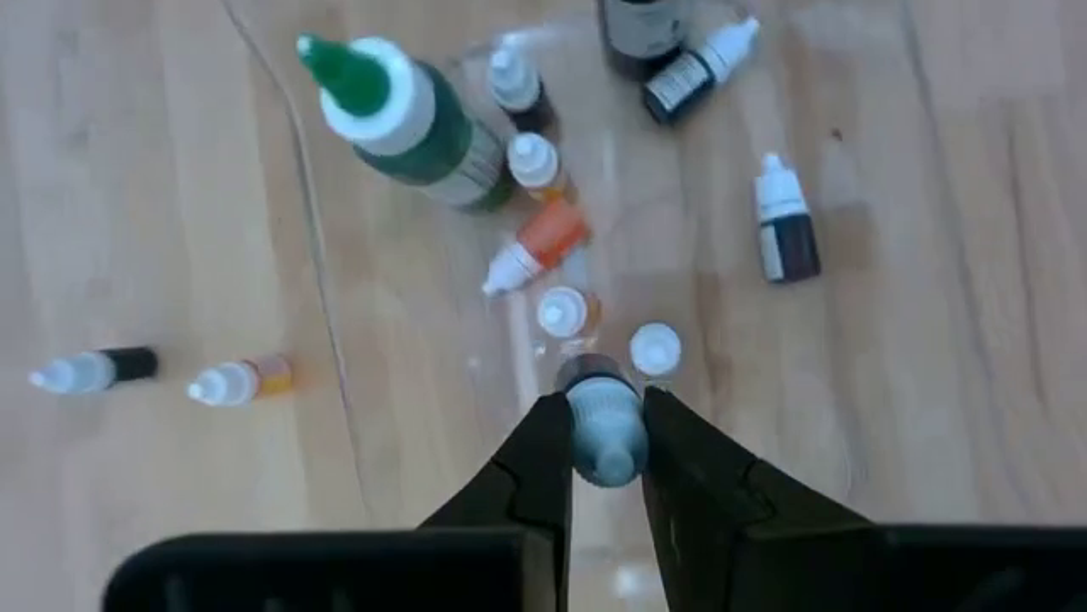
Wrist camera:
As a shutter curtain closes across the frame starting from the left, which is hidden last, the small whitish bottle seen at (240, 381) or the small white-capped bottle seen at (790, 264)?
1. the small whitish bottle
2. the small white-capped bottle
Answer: 2
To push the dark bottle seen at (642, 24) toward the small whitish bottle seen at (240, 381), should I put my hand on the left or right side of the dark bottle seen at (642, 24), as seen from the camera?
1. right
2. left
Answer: 1
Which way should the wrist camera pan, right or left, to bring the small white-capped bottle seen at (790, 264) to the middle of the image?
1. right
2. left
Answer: 1
